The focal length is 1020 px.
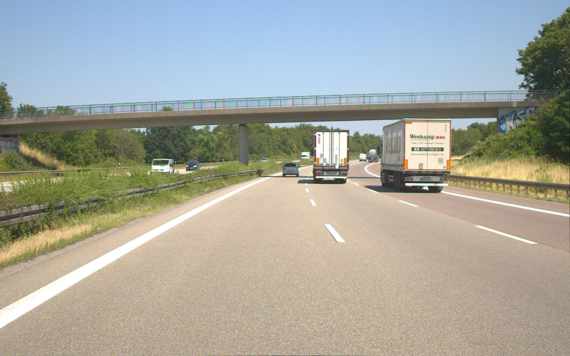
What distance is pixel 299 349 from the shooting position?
327 inches

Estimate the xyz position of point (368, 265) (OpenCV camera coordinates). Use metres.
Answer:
(1.28, 1.35, 15.21)

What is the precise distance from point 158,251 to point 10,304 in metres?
6.61

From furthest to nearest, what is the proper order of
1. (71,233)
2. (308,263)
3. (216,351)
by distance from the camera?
(71,233) → (308,263) → (216,351)

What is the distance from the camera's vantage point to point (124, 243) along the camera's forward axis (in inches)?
733

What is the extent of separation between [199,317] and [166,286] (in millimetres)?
2432

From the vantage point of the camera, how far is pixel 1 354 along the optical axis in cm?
800

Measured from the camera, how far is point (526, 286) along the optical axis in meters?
12.8

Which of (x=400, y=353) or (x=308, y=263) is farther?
(x=308, y=263)

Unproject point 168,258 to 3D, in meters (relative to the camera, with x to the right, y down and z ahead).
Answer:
(-1.79, 1.31, 15.90)

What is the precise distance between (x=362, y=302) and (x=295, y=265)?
394cm

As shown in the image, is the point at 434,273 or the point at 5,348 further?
the point at 434,273

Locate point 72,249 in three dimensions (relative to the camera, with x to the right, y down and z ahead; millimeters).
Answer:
(-3755, 1325, 18172)

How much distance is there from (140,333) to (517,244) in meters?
12.0

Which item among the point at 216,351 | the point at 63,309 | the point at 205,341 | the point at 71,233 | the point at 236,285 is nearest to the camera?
the point at 216,351

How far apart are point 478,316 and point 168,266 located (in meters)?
5.84

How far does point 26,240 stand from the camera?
1994cm

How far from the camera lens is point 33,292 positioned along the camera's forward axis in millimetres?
11739

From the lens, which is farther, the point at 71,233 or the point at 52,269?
the point at 71,233

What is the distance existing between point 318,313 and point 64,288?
3.64m

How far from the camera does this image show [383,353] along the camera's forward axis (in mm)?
8204

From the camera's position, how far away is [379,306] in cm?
1083

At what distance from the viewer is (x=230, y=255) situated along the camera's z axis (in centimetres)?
1657
